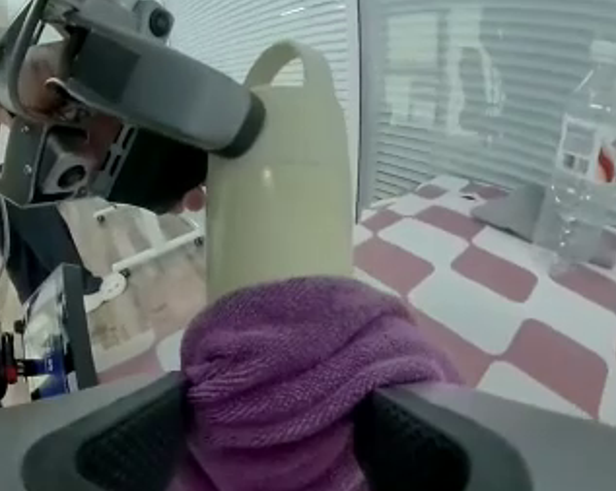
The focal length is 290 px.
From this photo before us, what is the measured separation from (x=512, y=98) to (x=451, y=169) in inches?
6.84

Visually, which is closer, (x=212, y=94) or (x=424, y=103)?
(x=212, y=94)

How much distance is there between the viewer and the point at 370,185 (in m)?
0.71

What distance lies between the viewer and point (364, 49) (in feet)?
1.82

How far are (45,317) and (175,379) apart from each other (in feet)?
0.64

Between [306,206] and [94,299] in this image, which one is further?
[94,299]

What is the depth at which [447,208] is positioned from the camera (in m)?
0.41

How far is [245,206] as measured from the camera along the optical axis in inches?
3.74

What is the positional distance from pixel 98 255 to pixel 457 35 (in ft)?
6.65

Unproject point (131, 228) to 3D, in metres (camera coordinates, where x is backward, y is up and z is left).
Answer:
(-1.852, 0.115, 1.247)

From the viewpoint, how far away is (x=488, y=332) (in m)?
0.23

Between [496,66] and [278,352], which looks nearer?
[278,352]

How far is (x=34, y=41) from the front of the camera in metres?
0.08

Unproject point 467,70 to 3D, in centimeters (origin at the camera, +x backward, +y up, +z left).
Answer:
(-44.3, 29.9, -28.7)

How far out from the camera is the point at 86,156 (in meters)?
0.13

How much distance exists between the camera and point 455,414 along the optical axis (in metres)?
0.07

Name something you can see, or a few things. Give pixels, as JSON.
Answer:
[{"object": "bunched purple cloth", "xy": [276, 406]}]

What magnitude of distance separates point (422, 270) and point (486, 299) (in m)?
0.07
